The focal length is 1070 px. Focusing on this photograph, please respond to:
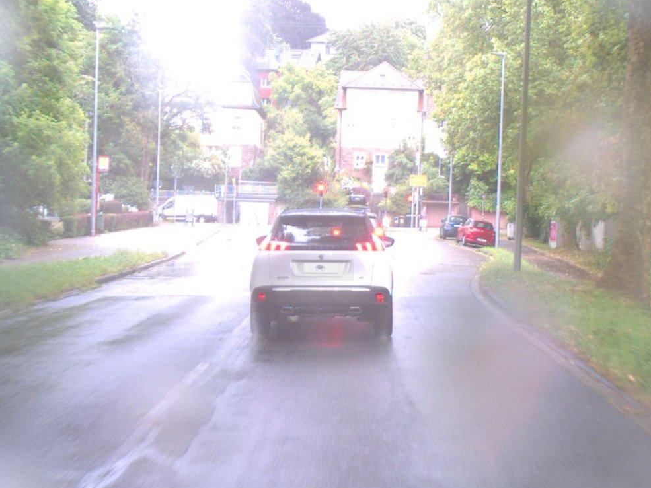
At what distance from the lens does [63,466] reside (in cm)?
650

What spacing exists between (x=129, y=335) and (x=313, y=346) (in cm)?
240

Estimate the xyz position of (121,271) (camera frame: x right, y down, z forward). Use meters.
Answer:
(-4.61, 0.59, 24.64)

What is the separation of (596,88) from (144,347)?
44.5 feet

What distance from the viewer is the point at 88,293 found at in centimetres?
2138

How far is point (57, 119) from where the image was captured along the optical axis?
3592 cm

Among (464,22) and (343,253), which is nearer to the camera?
(343,253)

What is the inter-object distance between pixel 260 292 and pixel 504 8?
139ft

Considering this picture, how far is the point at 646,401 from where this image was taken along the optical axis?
27.9 feet

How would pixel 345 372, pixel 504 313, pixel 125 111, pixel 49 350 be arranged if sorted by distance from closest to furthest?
pixel 345 372 < pixel 49 350 < pixel 504 313 < pixel 125 111

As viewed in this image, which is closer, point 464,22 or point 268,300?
point 268,300

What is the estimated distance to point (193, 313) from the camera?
12226mm

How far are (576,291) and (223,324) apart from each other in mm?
8136

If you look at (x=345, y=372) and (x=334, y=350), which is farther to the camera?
(x=334, y=350)

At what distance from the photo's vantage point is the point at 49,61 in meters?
34.9

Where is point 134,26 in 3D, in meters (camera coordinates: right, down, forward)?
(-13.59, -14.83, 76.82)

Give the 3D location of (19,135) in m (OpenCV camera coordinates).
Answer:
(-9.30, -3.16, 33.18)

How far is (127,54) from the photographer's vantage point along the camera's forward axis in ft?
254

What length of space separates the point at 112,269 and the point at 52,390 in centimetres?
1495

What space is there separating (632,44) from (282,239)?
373 inches

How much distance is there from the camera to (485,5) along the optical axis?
54457 mm

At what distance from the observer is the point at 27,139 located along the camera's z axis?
33004 mm

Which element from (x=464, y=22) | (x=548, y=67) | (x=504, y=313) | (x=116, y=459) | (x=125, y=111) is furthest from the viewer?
(x=125, y=111)
